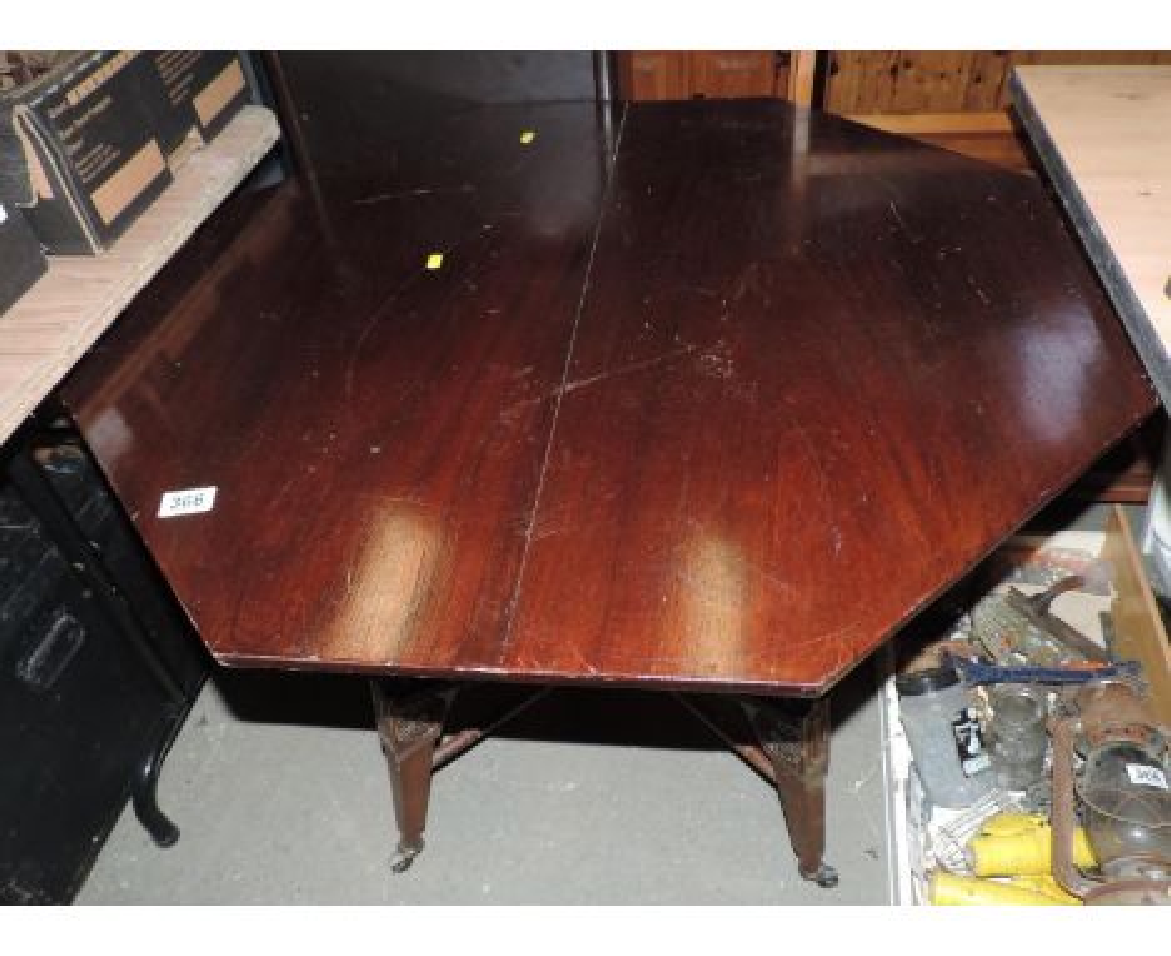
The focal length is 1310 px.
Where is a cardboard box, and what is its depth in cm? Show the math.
Pixel: (193, 93)
Endpoints: (158, 138), (233, 53)
Apparent size = √((233 − 158)² + (138 − 53)²) = 113 px
True size ≈ 17.1 cm
Depth = focal length × true size / apparent size = 1310 × 17.1 / 113 = 198.2 cm
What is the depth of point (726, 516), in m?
1.406
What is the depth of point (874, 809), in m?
1.886
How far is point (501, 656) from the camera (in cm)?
130.9
